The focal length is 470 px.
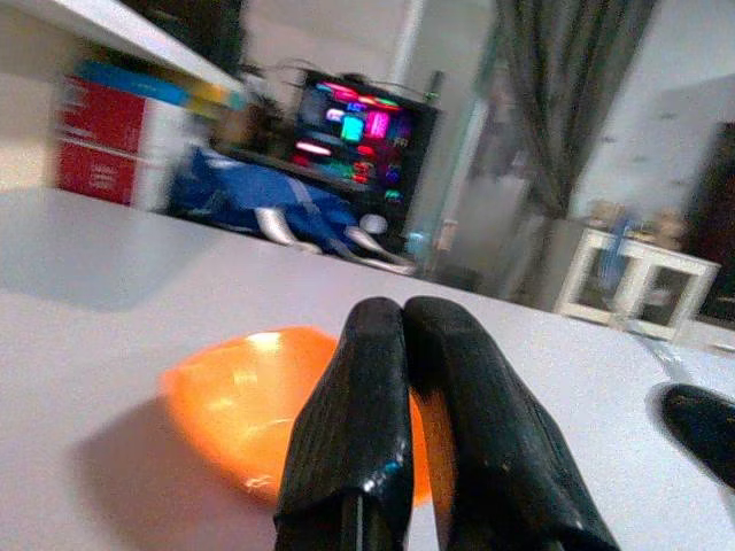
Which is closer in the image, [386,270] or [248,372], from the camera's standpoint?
[248,372]

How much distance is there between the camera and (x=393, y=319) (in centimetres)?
9.0

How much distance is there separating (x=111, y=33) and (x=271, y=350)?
510 millimetres

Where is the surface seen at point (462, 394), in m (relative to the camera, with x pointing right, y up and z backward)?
(0.013, -0.017, -0.066)

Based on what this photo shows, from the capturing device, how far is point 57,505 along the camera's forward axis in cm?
22.8

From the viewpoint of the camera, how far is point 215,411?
27.8cm

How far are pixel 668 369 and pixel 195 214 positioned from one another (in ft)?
2.864

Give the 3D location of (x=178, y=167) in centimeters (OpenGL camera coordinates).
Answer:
(-38.2, 21.3, -91.9)

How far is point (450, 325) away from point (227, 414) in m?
0.244

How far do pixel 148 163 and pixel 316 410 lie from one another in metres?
0.876

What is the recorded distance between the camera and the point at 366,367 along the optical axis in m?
0.073

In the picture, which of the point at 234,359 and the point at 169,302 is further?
the point at 169,302

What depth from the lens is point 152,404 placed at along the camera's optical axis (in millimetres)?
317

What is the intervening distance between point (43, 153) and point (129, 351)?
1.937ft

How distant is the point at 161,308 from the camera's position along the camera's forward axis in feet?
1.533

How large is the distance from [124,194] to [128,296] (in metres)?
0.421

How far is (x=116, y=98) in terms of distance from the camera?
2.577 feet

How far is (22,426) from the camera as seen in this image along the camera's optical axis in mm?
268

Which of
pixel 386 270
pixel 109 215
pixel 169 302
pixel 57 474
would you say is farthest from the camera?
pixel 386 270

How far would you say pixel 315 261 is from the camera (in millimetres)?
799

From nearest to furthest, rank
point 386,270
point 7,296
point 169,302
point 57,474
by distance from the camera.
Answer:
point 57,474, point 7,296, point 169,302, point 386,270

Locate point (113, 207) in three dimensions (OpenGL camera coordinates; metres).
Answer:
(-0.434, 0.114, -0.779)

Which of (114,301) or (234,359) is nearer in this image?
(234,359)
